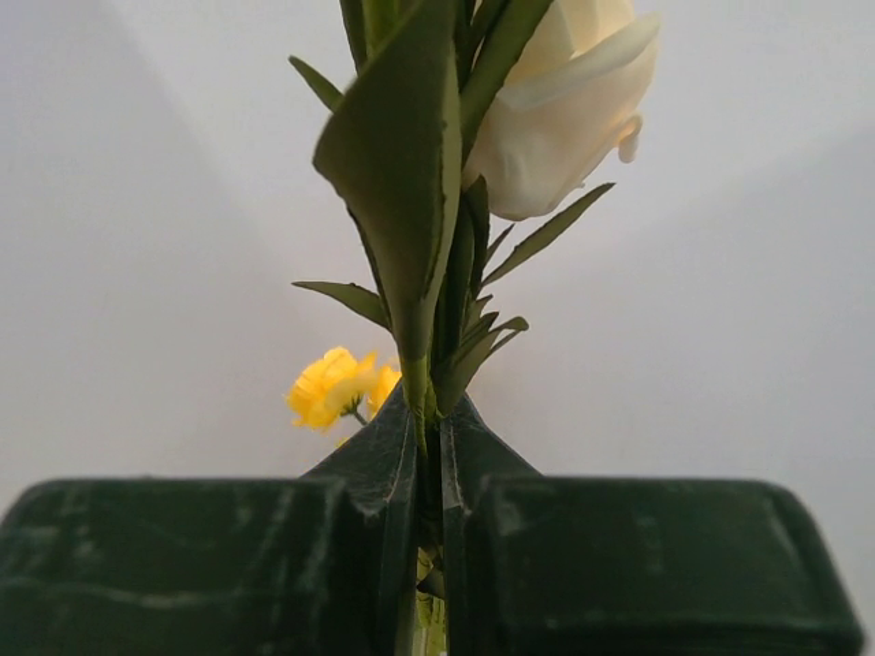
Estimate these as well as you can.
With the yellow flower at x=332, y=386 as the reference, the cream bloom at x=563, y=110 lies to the right in the picture.
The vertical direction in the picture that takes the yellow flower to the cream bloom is up.
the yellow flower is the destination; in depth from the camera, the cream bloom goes farther
